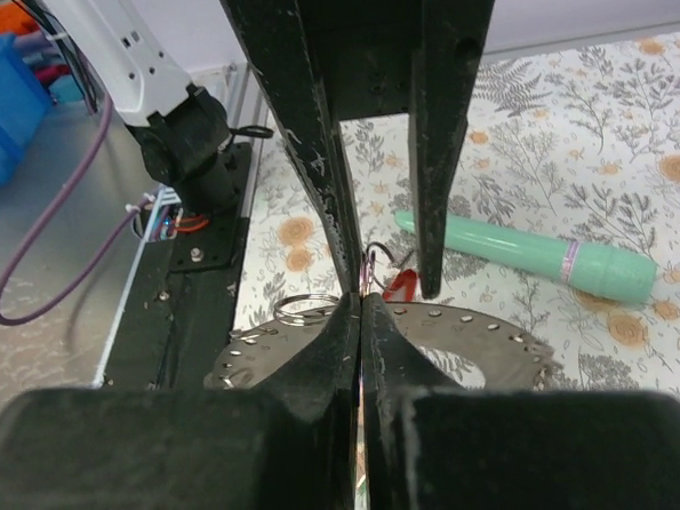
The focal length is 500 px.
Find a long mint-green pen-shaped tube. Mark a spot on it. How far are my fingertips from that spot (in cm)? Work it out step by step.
Where the fingertips would meet: at (362, 302), depth ~ 14.9 cm
Long mint-green pen-shaped tube: at (607, 270), depth ~ 40.0 cm
Forward = object depth - fingertip depth = 40.0 - 14.9 = 25.1 cm
Right of the fingertips ~ 19.8 cm
Down from the fingertips ~ 0.6 cm
Total distance = sqrt(forward**2 + right**2 + down**2) = sqrt(25.1**2 + 19.8**2 + 0.6**2) = 32.0 cm
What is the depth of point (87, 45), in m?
0.41
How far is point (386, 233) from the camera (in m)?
0.52
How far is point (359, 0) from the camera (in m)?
0.14
